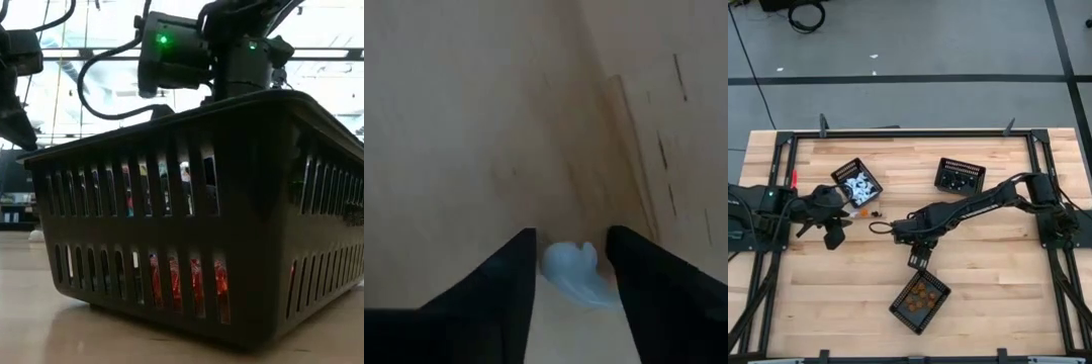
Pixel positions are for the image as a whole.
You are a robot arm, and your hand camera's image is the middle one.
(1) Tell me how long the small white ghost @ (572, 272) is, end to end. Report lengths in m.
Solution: ~0.026 meters
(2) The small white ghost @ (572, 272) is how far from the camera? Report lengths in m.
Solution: ~0.093 meters
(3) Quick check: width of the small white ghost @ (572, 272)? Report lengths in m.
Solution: ~0.014 meters
